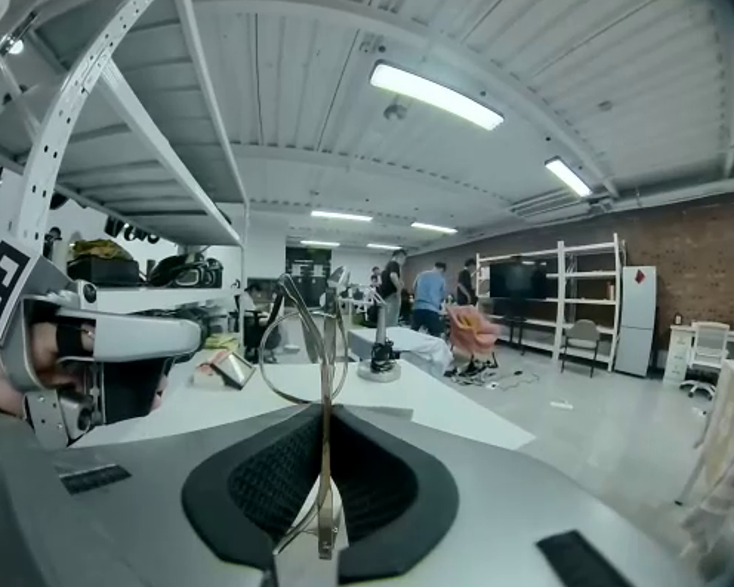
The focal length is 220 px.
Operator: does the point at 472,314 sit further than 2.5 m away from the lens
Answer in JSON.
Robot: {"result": true}
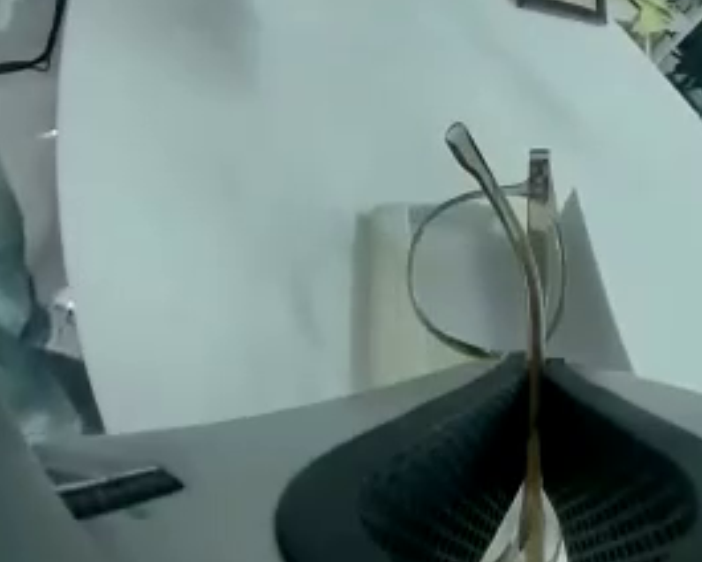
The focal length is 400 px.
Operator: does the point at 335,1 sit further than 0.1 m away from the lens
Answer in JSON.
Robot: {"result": true}
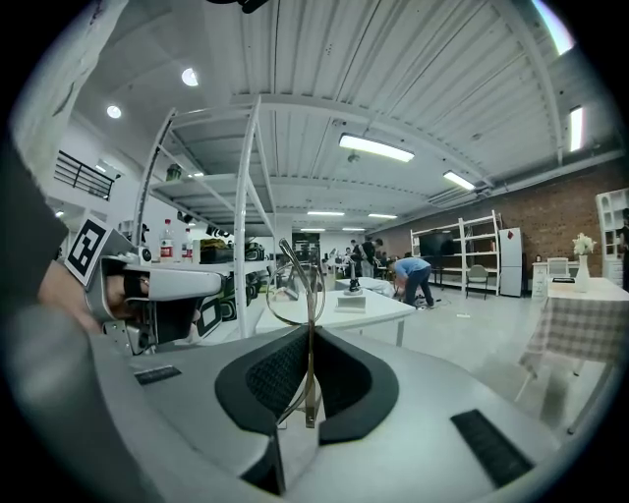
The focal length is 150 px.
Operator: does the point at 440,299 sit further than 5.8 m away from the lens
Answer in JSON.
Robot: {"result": false}
